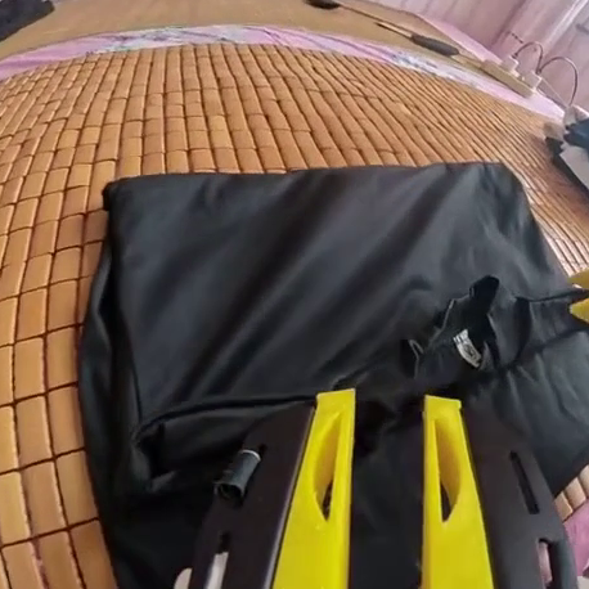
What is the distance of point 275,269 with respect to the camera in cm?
26.7

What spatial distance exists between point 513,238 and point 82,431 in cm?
41.8

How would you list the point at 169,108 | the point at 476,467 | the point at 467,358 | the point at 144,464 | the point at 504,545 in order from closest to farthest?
the point at 504,545 < the point at 476,467 < the point at 144,464 < the point at 467,358 < the point at 169,108

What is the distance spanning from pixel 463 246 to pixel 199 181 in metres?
0.245

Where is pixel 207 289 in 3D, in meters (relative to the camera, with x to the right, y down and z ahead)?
(-0.059, -0.004, 0.249)

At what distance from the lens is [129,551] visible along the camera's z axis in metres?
0.150

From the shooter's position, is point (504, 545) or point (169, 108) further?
point (169, 108)

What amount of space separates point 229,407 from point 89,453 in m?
0.088

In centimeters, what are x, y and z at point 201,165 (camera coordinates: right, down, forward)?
(-9.5, -13.0, 36.0)

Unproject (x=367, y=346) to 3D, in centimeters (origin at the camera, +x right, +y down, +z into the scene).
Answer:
(4.9, 3.5, 24.3)

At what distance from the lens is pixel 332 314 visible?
0.252m

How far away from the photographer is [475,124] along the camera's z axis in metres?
0.601

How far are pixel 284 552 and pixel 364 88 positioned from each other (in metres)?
0.663

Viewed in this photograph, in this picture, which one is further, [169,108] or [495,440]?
[169,108]

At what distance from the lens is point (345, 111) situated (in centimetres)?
49.8

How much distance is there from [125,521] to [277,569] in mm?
147

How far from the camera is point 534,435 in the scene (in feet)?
0.710

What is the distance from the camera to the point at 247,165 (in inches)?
14.68

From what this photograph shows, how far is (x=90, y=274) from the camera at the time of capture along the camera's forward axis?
0.846 feet

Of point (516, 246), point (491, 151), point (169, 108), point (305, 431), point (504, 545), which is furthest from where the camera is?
point (491, 151)

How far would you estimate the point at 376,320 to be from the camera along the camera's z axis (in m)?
0.257

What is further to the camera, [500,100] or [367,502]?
[500,100]

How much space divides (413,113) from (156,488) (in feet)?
1.989
